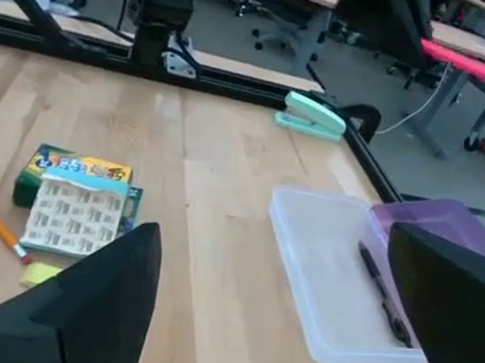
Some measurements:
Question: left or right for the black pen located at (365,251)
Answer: right

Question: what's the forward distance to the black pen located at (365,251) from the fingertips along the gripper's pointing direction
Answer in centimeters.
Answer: ~34.1 cm

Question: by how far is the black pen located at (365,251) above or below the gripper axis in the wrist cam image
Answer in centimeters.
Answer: 21.6 cm down

